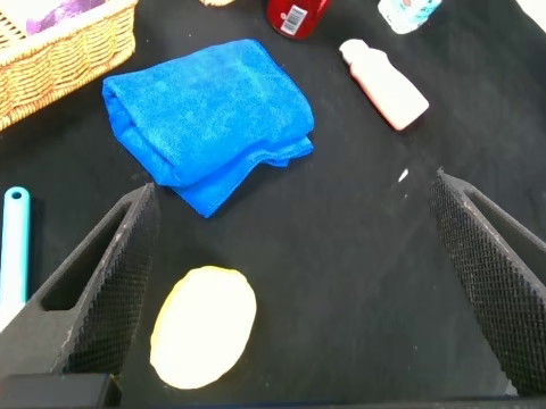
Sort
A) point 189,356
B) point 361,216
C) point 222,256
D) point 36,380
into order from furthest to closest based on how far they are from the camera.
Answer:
point 361,216
point 222,256
point 189,356
point 36,380

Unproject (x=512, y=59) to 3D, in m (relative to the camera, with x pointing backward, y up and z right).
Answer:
(-0.566, 0.222, 0.366)

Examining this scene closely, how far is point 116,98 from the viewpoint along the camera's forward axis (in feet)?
0.889

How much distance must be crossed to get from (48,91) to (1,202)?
0.091 meters

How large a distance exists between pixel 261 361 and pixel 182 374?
0.221 ft

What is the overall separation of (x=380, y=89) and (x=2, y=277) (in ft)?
1.234

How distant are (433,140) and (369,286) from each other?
21.0 centimetres

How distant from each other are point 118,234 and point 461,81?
0.529 meters

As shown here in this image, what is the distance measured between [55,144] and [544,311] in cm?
30.2

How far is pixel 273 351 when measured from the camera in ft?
0.900

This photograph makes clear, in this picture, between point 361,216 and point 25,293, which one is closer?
point 25,293

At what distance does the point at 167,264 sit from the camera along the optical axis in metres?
0.267

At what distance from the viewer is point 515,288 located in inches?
3.41

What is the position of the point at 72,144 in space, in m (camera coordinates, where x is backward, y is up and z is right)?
(-0.275, 0.046, -0.153)

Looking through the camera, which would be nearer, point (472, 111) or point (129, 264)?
point (129, 264)

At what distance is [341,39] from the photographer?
440 millimetres

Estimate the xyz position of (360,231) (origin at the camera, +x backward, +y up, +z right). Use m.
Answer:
(-0.346, -0.025, 0.081)

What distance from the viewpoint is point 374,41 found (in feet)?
1.516

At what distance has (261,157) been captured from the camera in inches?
11.94

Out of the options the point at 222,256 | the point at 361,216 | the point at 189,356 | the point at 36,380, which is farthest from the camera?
the point at 361,216

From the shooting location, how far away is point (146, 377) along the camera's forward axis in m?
0.240

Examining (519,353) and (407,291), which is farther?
(407,291)

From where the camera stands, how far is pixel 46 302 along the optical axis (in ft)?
0.248
